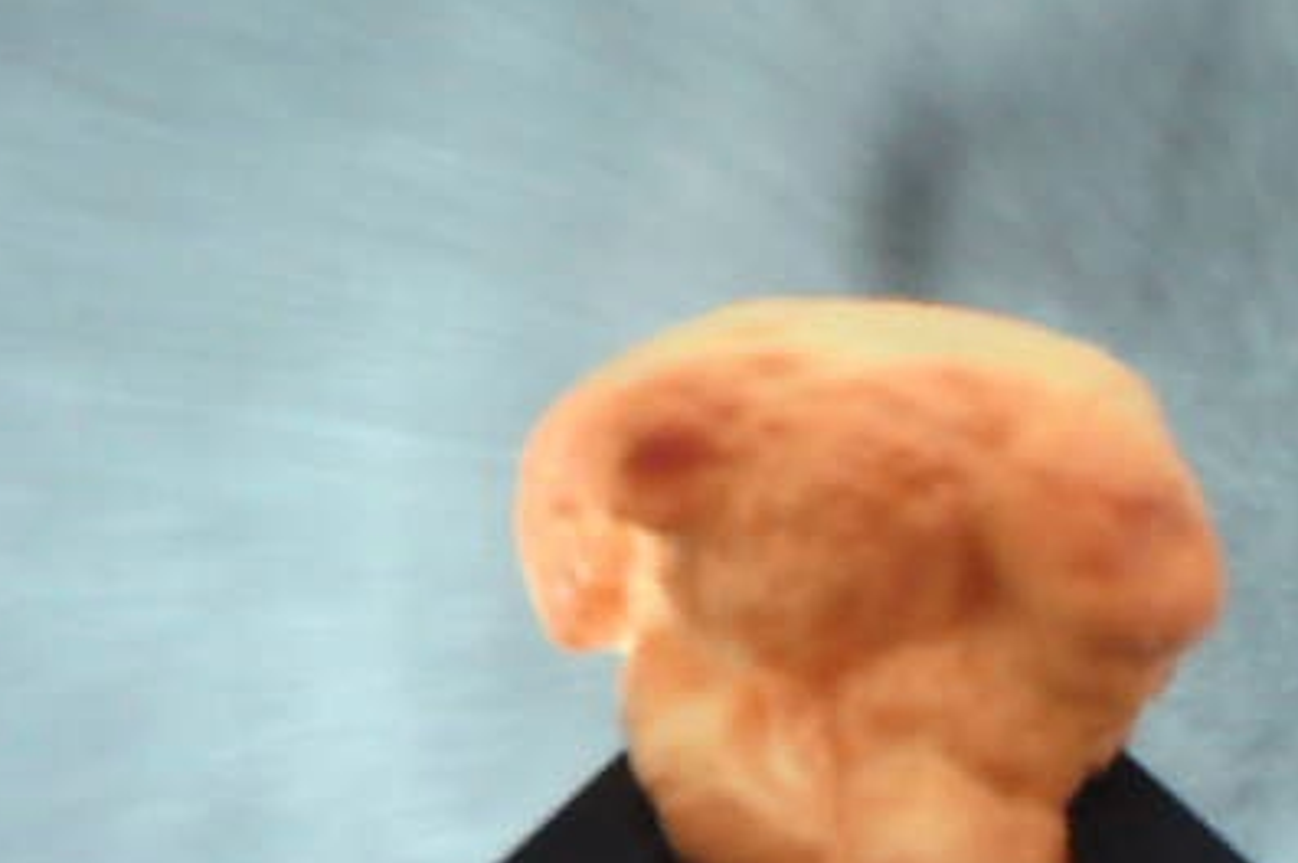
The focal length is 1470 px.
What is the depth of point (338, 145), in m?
0.17
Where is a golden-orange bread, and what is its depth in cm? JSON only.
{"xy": [890, 550], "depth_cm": 8.8}
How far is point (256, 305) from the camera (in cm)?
18.1
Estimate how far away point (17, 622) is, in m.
0.20
